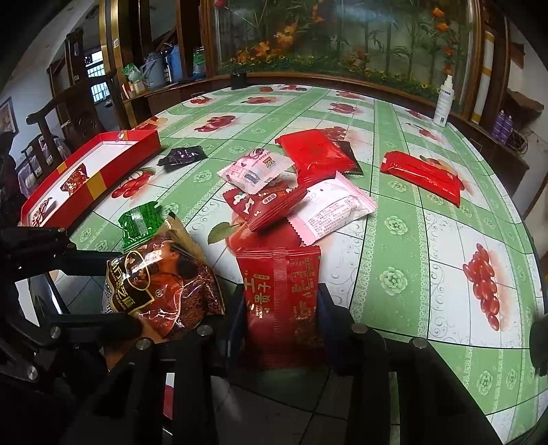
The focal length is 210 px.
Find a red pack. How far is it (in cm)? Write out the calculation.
Location: (280, 278)
Endpoints: (248, 310), (316, 304)
Apparent size = sqrt((316 - 248)^2 + (310 - 304)^2) = 68 px
True size: about 3.4 cm
Distance = focal length * true size / apparent size = 210 * 3.4 / 68 = 10.5 cm
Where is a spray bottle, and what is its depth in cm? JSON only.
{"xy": [438, 121], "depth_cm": 41.9}
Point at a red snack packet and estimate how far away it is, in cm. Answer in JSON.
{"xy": [438, 181], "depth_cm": 19.5}
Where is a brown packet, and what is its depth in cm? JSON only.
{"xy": [164, 283], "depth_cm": 9.3}
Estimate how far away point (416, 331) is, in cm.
10.6
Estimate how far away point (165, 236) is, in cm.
10.6
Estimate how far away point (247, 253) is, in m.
0.102
